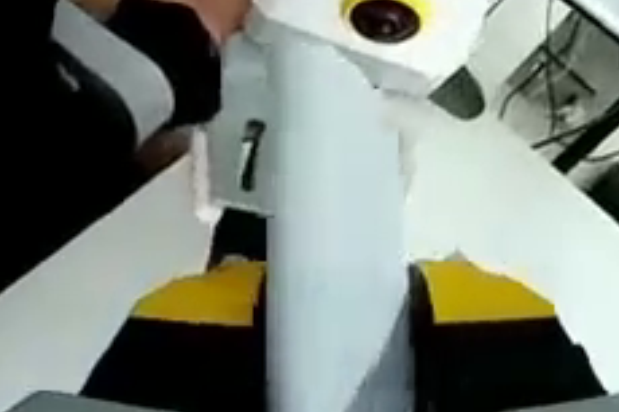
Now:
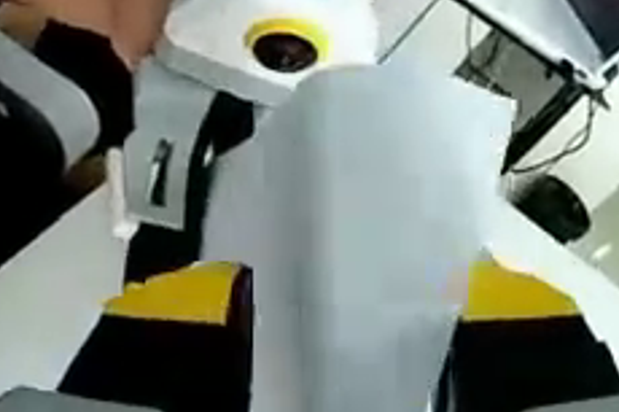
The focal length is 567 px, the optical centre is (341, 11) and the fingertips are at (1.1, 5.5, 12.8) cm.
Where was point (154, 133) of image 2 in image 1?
[243, 111]
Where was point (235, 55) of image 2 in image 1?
[330, 24]
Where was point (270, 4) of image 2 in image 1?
out of view
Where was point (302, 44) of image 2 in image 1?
[403, 10]
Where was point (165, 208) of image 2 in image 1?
[254, 193]
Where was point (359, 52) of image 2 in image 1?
[464, 16]
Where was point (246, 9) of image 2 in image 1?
out of view
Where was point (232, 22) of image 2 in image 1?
out of view
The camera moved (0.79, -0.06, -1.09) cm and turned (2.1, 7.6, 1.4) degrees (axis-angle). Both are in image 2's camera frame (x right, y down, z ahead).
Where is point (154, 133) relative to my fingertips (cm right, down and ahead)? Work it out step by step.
Match in image 1: (243, 111)
Lens distortion: too large to triangulate
Depth ~ 19.6 cm
Right of the camera ~ -6.8 cm
Down from the camera ~ 4.4 cm
Offset = (right, down, depth) - fingertips = (-6.8, 4.4, 19.6) - (1.1, 5.5, 12.8) = (-7.9, -1.1, 6.8) cm
Is that point where the fingertips would close? no
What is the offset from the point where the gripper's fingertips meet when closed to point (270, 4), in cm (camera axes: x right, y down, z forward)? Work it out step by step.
Match in image 1: out of view, so can't triangulate
Depth ~ 18.0 cm
Right of the camera = (x - centre x) * depth / focal length = (270 - 341) * 18.0 / 567 = -2.3 cm
Down from the camera = (y - centre y) * depth / focal length = (4 - 11) * 18.0 / 567 = -0.2 cm
Offset = (right, down, depth) - fingertips = (-2.3, -0.2, 18.0) - (1.1, 5.5, 12.8) = (-3.4, -5.7, 5.2) cm
Is that point where the fingertips would close? no
